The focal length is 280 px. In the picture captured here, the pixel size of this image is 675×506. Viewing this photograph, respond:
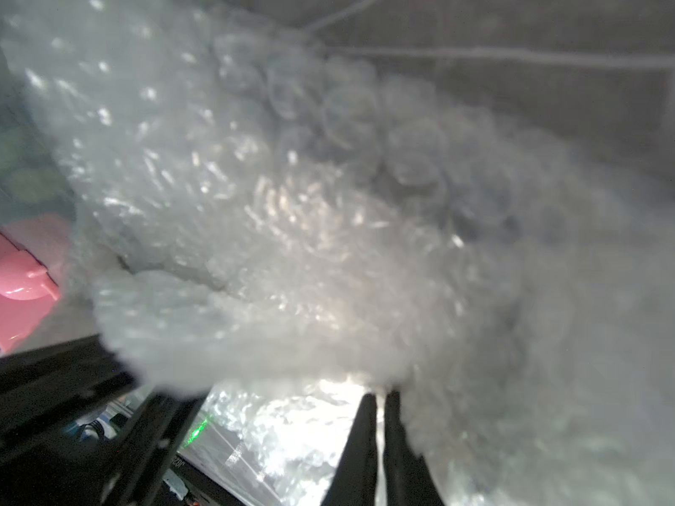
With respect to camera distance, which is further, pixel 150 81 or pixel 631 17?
pixel 150 81

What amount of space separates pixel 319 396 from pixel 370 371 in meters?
0.028

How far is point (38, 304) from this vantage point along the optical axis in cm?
26.9

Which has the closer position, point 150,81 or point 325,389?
point 150,81

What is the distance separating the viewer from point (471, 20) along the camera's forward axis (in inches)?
1.99

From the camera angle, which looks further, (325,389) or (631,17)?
(325,389)

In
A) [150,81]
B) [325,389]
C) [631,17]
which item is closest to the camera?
[631,17]

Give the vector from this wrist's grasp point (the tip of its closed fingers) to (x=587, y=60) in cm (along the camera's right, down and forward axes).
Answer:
(3.3, -8.1, -5.0)

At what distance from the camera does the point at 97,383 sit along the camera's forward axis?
105 mm

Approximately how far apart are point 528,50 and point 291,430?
13.8 cm

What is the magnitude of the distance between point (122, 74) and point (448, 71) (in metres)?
0.078

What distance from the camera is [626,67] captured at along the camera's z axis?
4.3 centimetres

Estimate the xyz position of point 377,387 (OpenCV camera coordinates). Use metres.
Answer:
(0.014, 0.041, 0.092)

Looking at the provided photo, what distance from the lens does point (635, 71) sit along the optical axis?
4.2cm

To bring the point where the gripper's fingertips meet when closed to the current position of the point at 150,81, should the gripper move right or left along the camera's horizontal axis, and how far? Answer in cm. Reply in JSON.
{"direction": "left", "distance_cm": 5.5}

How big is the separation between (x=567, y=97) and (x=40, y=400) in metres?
0.155

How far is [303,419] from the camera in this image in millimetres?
117

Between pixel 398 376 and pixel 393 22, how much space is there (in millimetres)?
86

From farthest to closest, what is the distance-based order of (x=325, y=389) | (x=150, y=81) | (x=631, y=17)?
(x=325, y=389) > (x=150, y=81) > (x=631, y=17)

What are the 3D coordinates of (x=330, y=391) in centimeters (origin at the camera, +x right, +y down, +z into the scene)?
(-0.2, 4.7, 10.4)

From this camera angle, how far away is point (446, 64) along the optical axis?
0.055m

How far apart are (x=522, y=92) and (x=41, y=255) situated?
0.332m

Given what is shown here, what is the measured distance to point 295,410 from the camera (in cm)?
11.7

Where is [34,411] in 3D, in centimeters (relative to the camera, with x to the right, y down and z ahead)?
(-8.8, 4.3, 9.3)

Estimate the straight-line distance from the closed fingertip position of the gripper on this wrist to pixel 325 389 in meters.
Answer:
0.017

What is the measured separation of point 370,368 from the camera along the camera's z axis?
0.091 meters
